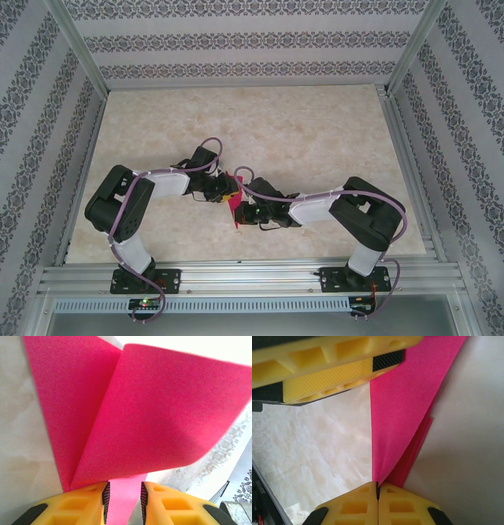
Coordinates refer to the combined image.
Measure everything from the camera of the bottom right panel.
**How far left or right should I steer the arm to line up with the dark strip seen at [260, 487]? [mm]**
Should be 222 millimetres to the left.

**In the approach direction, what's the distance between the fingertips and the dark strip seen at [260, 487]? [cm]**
14.7 centimetres from the fingertips.

